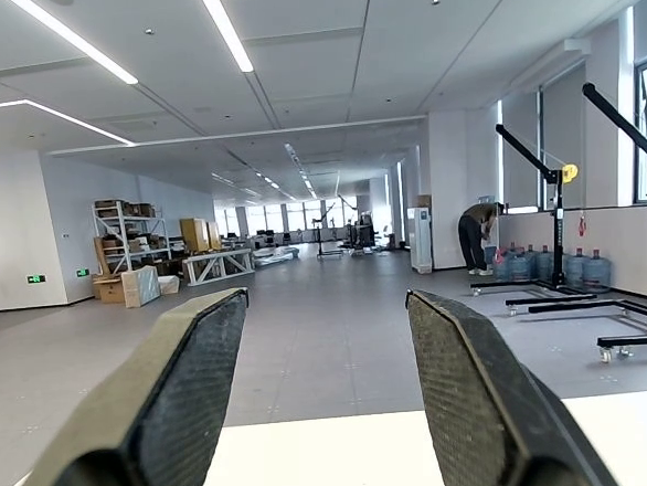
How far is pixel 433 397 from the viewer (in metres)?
0.08

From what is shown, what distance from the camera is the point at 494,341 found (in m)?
0.06

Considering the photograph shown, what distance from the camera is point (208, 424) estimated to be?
79 millimetres

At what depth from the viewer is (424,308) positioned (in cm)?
8.4

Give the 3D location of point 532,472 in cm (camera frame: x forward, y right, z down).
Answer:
(5.1, 3.4, 3.7)

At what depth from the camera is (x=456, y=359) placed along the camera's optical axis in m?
0.07

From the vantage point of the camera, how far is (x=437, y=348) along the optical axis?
0.247ft

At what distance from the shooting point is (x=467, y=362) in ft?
0.20

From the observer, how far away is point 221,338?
8.0cm

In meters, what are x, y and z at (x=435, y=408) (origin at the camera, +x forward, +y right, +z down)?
(0.078, 0.027, 0.040)

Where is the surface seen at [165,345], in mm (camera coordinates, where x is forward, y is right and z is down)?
(64, -30, 20)

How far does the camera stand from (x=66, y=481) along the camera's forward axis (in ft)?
0.20
